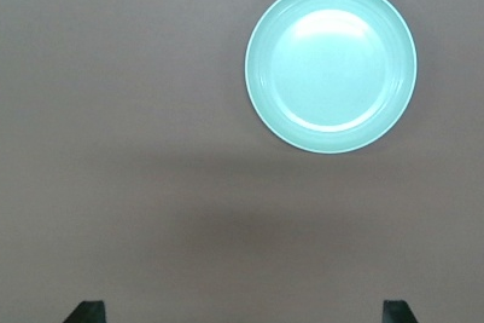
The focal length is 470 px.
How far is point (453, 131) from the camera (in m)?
0.58
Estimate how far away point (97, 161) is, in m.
0.58
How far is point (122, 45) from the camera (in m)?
0.56
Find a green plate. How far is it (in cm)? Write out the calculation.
Position in the image: (332, 52)
Endpoints: (245, 67), (415, 67)
Span in the image = 415 - 245 = 170 px
Actual span ≈ 19.6 cm
Distance from the camera = focal length · actual span / span in the image = 470 · 19.6 / 170 = 54.2 cm
